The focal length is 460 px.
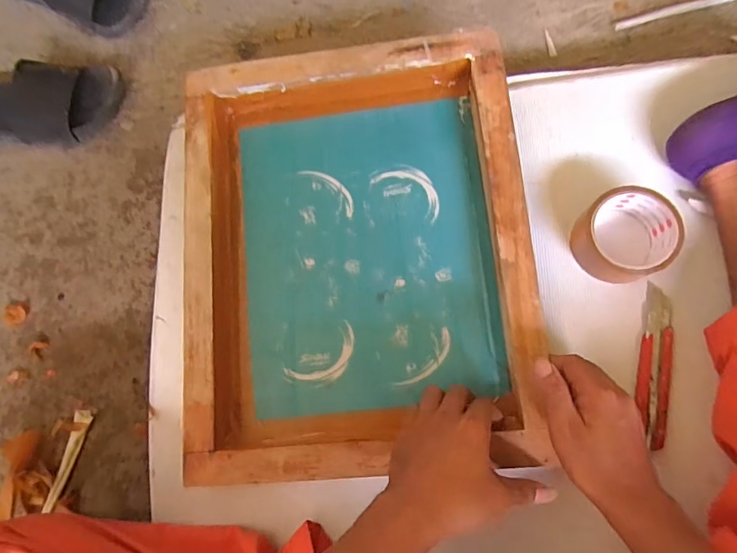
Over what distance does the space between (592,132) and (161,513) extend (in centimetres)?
64.3

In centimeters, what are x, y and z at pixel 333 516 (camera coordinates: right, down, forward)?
(-3.7, 25.3, 48.5)

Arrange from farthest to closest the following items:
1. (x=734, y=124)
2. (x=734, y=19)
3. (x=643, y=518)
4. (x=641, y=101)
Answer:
(x=734, y=19) > (x=641, y=101) > (x=734, y=124) > (x=643, y=518)

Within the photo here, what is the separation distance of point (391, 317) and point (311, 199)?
0.548ft

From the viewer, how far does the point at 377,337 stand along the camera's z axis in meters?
0.51

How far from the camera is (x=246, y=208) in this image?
1.787ft

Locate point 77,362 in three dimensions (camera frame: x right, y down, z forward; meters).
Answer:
(-0.379, 0.112, 0.600)

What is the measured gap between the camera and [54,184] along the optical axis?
649mm

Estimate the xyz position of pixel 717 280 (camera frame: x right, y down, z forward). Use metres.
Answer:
(0.359, 0.004, 0.475)

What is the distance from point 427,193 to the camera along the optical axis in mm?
533

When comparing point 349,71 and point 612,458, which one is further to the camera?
point 349,71

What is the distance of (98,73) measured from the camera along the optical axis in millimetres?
632

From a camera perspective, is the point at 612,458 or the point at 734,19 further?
the point at 734,19

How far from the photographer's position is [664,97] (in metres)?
0.51

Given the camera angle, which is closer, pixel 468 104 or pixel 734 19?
pixel 468 104

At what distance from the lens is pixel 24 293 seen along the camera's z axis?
62.3 centimetres

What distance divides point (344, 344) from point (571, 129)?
0.36m

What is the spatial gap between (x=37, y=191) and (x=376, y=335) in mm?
529

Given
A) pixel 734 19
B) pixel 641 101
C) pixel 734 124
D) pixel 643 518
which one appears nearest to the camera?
pixel 643 518

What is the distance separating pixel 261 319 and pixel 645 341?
41.2cm

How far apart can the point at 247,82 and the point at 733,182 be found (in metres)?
0.52

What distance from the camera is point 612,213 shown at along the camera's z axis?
1.644ft

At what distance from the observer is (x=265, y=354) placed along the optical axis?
0.52 metres
